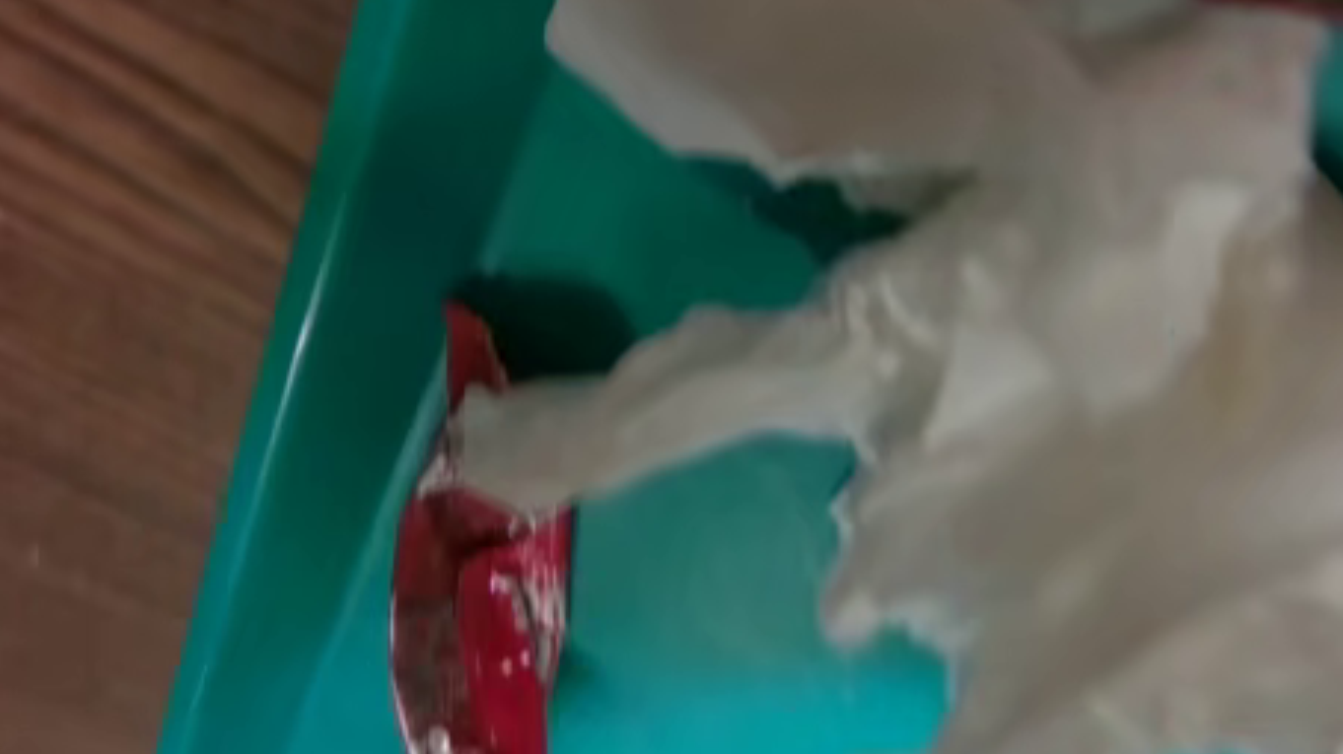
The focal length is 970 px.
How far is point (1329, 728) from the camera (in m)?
0.08
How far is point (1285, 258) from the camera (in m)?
0.07
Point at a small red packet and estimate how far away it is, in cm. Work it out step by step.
Location: (483, 557)
Endpoints: (395, 586), (566, 603)
Span in the image = sqrt((566 - 395)**2 + (603 - 586)**2) = 172 px
Actual span ~ 2.5 cm
Depth = focal length * actual span / span in the image = 970 * 2.5 / 172 = 14.1 cm
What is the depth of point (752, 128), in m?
0.07
